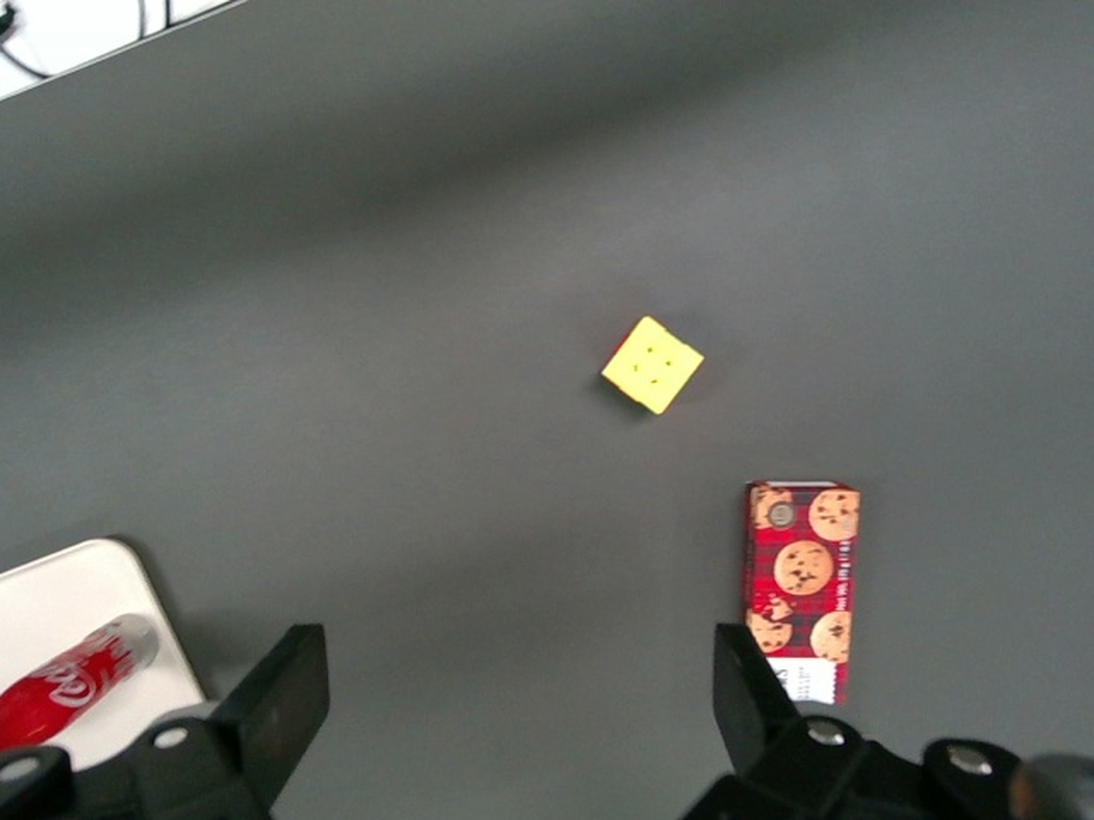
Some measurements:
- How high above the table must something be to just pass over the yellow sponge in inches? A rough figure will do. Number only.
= 2
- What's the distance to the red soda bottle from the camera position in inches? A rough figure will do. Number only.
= 19
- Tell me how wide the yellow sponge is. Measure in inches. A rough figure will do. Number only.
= 2
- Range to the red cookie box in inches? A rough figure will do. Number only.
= 21
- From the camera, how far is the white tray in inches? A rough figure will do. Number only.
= 24
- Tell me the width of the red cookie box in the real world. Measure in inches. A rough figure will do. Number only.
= 4
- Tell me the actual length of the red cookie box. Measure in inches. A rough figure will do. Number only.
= 7
